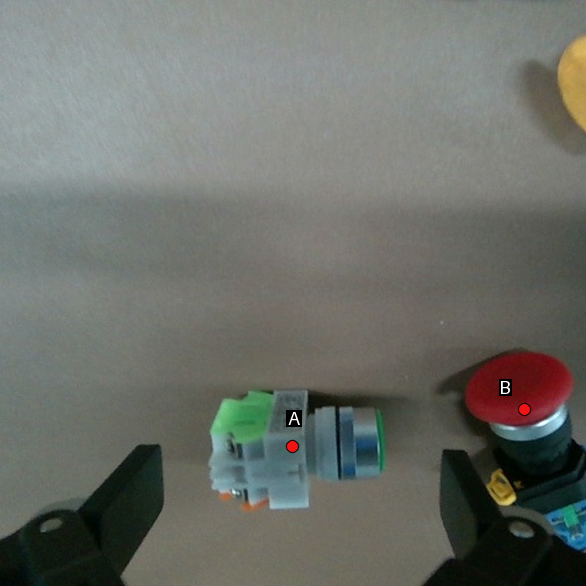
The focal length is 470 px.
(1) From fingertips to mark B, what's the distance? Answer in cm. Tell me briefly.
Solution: The gap from the gripper tips to mark B is around 8.2 centimetres.
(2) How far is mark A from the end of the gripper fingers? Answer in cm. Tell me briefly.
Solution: The distance from the fingertips to mark A is 1.1 centimetres.
